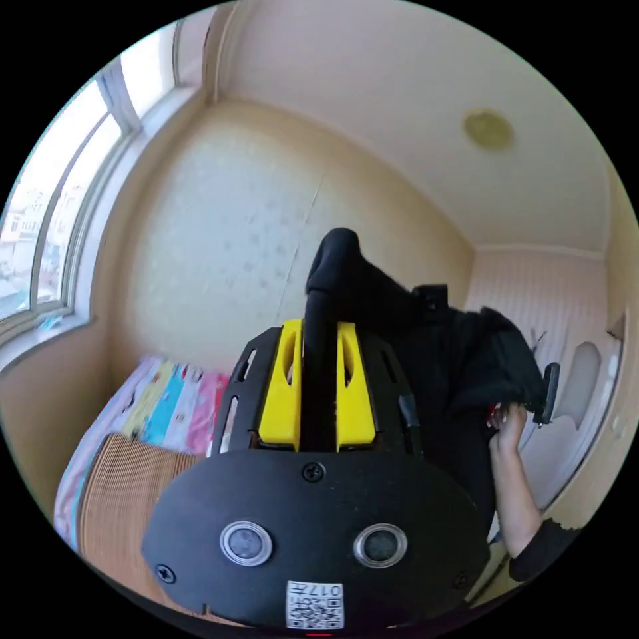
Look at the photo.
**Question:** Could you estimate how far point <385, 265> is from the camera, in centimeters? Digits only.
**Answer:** 134.5

